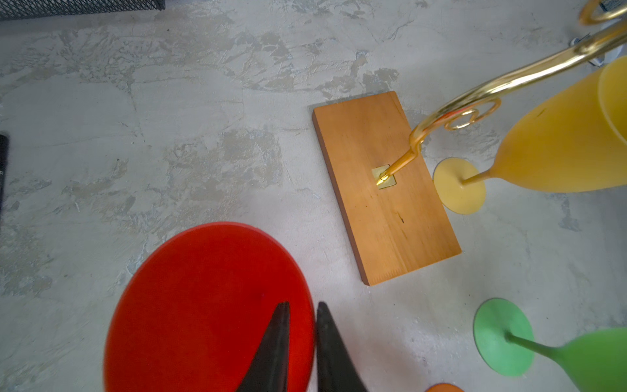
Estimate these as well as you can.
The estimated depth of the spot at 283,120 from the camera is 0.302 m.
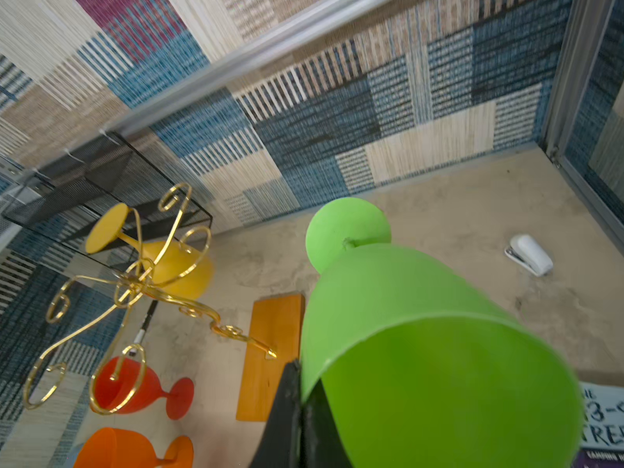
The estimated depth of the spot at 592,399 from the camera is 0.322 m.
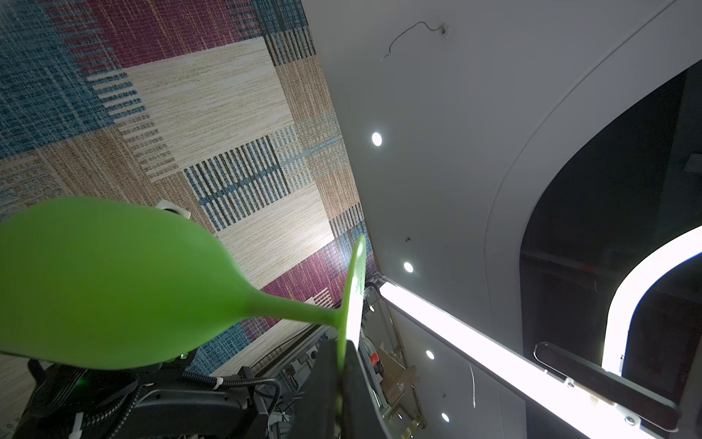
The estimated depth of the spot at 264,102 from the camera is 0.628 m.
